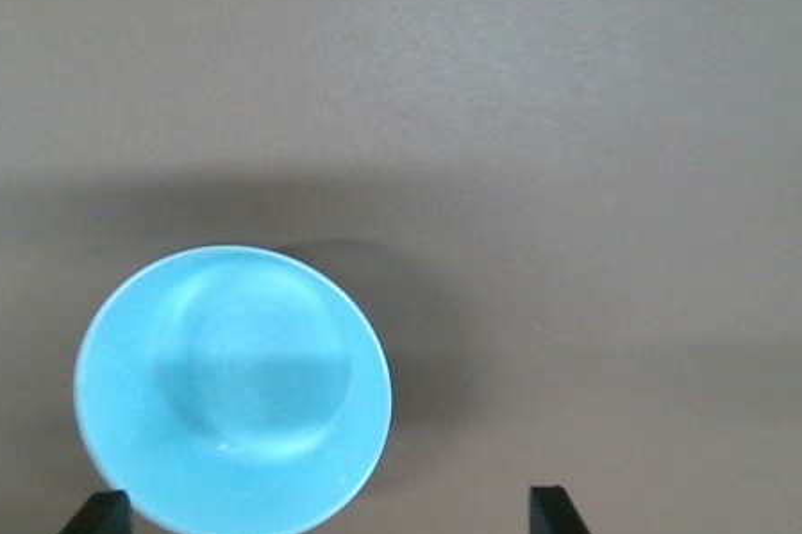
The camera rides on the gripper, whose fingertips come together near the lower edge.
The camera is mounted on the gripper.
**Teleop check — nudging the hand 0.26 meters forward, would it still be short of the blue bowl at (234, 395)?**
no

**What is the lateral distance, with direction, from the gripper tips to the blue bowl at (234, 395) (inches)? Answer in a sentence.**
The arm's lateral step to align the jaws with the blue bowl at (234, 395) is 2.1 inches to the left.

